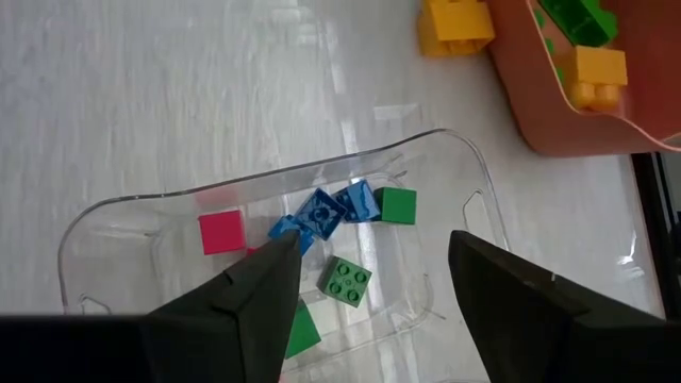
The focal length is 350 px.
Query: If a person looks straight into the lens, is the pink-red block located at x=223, y=237 on their left side relative to the green cube located at x=344, y=281?
Result: no
Query: Approaching the pink-red block located at x=223, y=237 to sweep it over to the green cube located at x=344, y=281: come at it from the left or right, in camera terms?
Result: left
